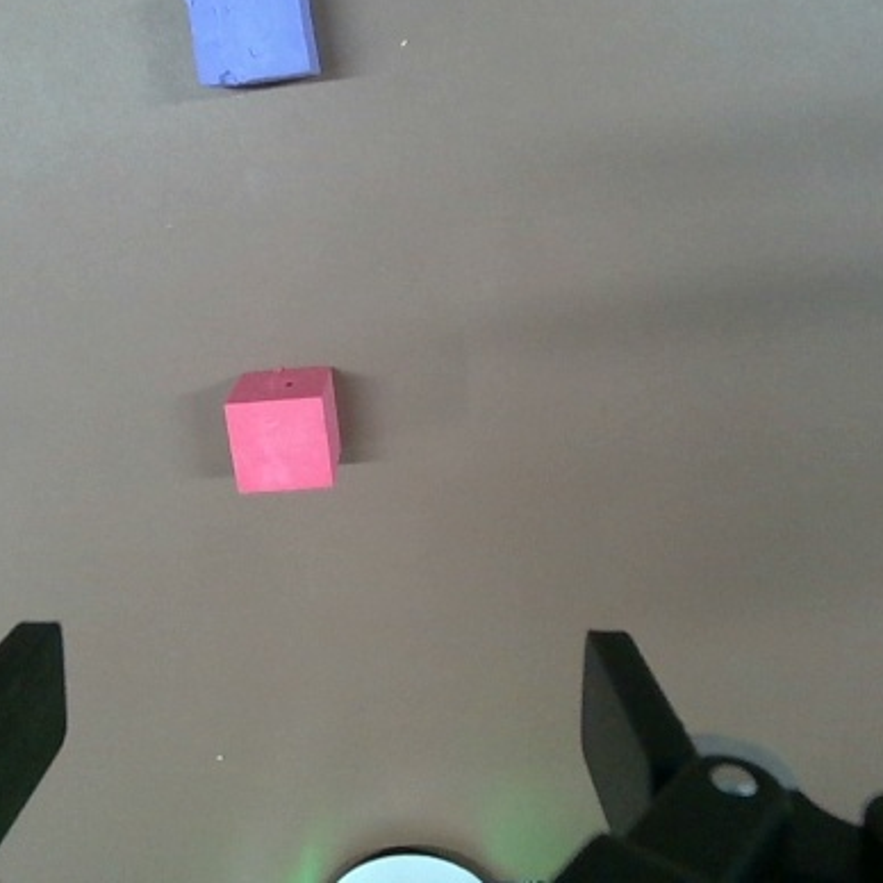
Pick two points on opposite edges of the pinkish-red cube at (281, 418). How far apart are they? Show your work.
Physical span ≈ 7.7 cm
Endpoints: (277, 369), (287, 489)
Span in pixels = √((287 − 277)² + (489 − 369)²) = 120 px
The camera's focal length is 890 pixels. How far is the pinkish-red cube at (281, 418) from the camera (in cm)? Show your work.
Distance from the camera = focal length × physical span ÷ span in pixels = 890 × 7.7 ÷ 120 = 57.1 cm
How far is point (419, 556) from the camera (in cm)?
61.7
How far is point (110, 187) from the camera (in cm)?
55.3
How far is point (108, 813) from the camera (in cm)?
68.6
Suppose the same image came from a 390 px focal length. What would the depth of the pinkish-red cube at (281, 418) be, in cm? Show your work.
Distance from the camera = focal length × physical span ÷ span in pixels = 390 × 7.7 ÷ 120 = 25.0 cm
